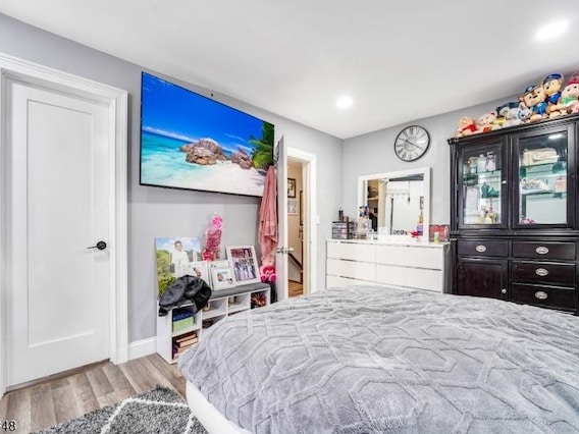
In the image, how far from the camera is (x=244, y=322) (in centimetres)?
131

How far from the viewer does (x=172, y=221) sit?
258cm

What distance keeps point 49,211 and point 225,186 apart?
139 cm

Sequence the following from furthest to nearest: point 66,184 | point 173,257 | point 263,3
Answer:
point 173,257 → point 66,184 → point 263,3

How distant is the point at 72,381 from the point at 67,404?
0.30 m

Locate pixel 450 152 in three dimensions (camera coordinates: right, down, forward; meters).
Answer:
(1.75, -0.71, 3.10)

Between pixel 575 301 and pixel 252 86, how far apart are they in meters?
3.29

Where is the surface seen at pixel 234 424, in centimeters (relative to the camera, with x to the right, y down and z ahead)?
(-20, 76, 104)

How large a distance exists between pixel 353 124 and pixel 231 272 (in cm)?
248

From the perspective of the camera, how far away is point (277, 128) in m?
3.49

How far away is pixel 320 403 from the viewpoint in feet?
2.60

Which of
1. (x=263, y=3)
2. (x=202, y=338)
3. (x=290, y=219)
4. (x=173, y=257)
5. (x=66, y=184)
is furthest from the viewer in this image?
(x=290, y=219)

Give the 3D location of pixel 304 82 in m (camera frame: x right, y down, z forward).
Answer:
(0.14, -1.27, 2.66)

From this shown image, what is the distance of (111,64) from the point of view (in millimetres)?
2248

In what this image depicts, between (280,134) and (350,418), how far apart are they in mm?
3208

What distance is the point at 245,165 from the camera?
9.86 feet

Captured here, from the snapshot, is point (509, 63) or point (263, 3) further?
point (509, 63)

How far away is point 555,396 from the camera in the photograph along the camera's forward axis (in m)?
0.76

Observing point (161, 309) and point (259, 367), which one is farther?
point (161, 309)

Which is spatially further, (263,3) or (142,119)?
(142,119)

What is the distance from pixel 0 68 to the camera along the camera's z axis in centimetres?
180

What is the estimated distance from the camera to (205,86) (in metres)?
2.75

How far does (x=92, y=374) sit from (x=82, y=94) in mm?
2119
